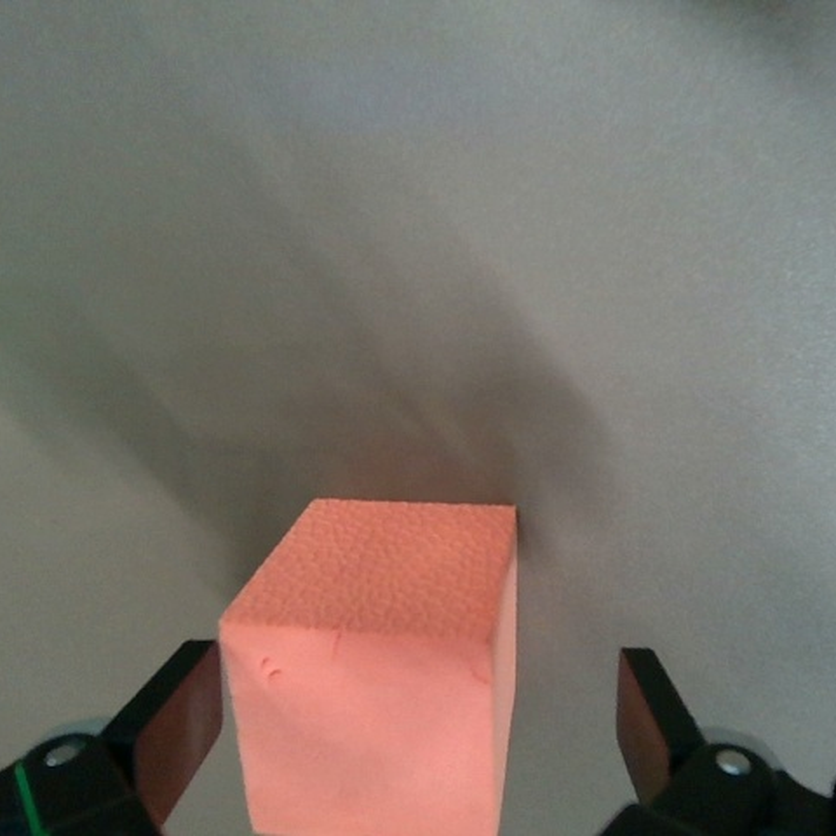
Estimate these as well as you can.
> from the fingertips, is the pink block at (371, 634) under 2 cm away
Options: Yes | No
No
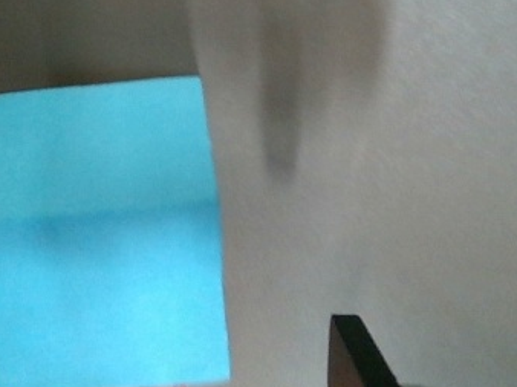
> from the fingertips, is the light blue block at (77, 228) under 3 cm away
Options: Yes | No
No
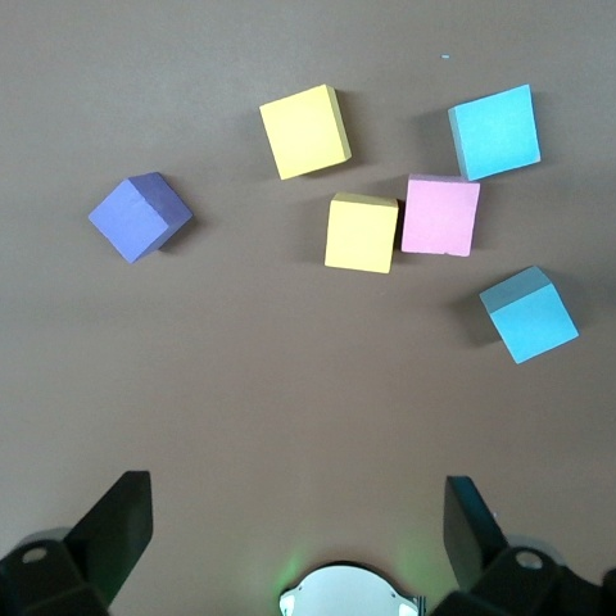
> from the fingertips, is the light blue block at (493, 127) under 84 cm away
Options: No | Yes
Yes
